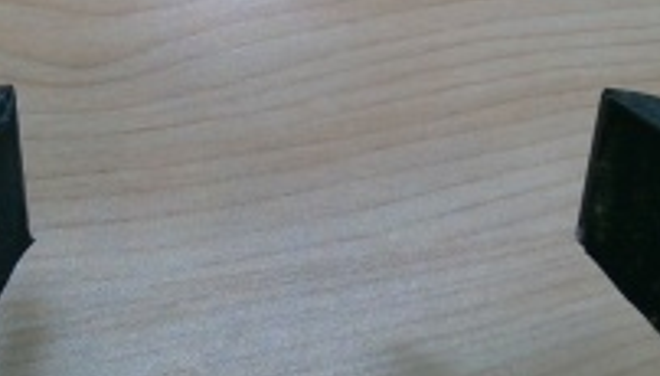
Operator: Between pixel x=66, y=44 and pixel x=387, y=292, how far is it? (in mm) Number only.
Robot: 80
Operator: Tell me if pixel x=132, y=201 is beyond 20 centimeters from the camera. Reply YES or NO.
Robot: NO.
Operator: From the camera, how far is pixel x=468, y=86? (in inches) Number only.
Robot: 6.3
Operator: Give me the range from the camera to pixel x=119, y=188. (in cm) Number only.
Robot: 12.5
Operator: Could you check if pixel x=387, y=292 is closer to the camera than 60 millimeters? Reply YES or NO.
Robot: NO.
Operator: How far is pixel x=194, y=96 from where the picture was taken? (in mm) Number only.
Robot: 140
